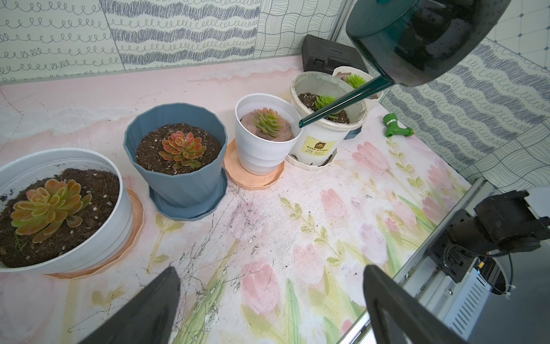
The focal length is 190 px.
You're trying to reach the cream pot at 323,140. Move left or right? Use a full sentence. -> The lateral correction needed for the cream pot at 323,140 is to the right.
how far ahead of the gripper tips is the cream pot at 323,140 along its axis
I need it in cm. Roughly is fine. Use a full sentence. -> The along-axis distance from the fingertips to the cream pot at 323,140 works out to 31 centimetres.
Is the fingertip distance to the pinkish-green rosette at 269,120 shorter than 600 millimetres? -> yes
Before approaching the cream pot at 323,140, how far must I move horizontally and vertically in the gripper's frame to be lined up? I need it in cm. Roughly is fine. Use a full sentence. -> Move the gripper 11 centimetres to the right and 4 centimetres down.
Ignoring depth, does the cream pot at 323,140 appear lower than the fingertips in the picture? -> No.
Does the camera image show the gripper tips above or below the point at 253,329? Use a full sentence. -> In the camera image, the gripper tips are above the point at 253,329.
